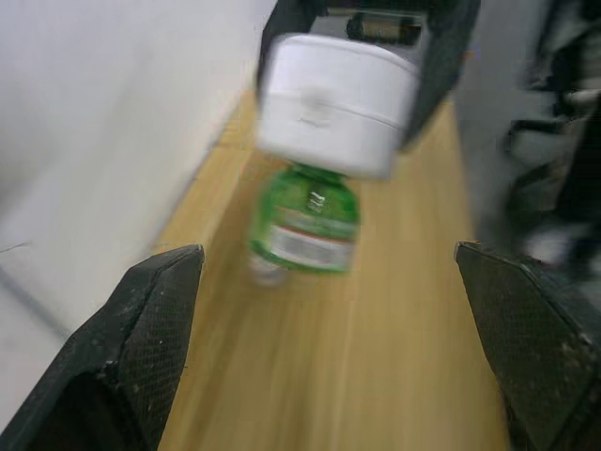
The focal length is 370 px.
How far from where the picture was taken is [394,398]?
25.9 centimetres

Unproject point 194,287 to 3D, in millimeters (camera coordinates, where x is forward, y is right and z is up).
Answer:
(95, -27, -16)

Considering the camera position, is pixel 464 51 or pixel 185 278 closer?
pixel 185 278

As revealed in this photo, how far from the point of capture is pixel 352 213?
0.413ft

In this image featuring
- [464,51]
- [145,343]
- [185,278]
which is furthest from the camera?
[464,51]

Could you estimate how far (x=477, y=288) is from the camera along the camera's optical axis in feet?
0.300

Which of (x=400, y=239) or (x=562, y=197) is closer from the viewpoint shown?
(x=400, y=239)

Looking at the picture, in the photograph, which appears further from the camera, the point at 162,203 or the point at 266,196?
the point at 162,203

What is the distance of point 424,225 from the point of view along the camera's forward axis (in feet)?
1.210

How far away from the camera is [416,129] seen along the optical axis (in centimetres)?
11.7

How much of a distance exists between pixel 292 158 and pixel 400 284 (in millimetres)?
241

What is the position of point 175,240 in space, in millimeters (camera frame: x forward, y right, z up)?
(396, -133, -17)

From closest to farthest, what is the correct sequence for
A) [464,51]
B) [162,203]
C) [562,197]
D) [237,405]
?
[464,51] → [237,405] → [162,203] → [562,197]

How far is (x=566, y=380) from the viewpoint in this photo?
61 millimetres

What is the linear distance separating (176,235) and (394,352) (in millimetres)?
253

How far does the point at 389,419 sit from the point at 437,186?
249 mm

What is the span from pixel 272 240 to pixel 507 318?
0.071 meters

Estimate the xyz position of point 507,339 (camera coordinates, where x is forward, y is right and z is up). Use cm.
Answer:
(7.7, 4.3, -2.4)

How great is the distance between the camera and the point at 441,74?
0.120 m

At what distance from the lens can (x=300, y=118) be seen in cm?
10.6

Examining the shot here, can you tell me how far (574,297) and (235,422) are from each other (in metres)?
0.247

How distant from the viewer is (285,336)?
301 mm

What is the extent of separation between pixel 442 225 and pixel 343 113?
295 mm
